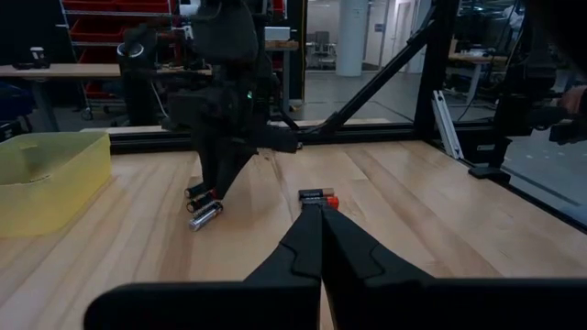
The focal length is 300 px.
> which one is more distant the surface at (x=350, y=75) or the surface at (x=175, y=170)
the surface at (x=350, y=75)
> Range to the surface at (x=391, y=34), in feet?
roughly 15.9 ft
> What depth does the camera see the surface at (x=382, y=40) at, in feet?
roughly 16.0 ft
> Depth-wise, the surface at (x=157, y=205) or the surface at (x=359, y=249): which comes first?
the surface at (x=359, y=249)
